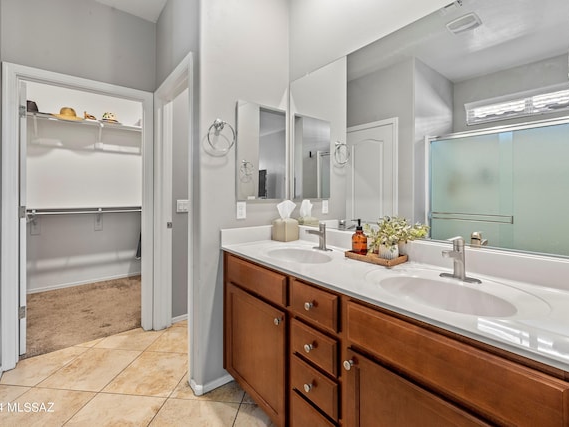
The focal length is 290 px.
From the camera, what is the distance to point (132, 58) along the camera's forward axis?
2501mm

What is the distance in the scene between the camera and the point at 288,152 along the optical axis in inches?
87.3

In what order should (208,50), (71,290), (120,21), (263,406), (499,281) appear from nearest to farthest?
(499,281)
(263,406)
(208,50)
(120,21)
(71,290)

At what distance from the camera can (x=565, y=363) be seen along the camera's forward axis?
0.57 m

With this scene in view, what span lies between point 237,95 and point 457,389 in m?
1.84

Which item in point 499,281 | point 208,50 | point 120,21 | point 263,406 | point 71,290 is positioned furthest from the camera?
point 71,290

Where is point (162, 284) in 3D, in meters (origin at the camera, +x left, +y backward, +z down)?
(1.07, -2.57, 0.62)

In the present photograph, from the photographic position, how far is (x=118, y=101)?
4025mm

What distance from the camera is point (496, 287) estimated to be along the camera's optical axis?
1.00 metres

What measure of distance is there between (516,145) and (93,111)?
451cm

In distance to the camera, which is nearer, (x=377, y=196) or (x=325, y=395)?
(x=325, y=395)

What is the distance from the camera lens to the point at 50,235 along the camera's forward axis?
11.8ft

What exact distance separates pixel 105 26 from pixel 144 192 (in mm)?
1366

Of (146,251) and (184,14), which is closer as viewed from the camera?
(184,14)

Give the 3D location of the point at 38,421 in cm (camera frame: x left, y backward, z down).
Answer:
(130, -156, 110)

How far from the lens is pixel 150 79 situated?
8.47ft

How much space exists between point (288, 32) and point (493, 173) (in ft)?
5.84

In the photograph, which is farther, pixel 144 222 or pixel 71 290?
pixel 71 290

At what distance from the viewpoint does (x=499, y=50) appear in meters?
1.17

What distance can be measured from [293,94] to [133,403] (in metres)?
2.25

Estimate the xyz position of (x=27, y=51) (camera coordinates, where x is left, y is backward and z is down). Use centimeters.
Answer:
(182, -209, -115)

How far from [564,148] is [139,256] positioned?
444cm

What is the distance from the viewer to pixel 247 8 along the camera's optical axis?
1.95 metres
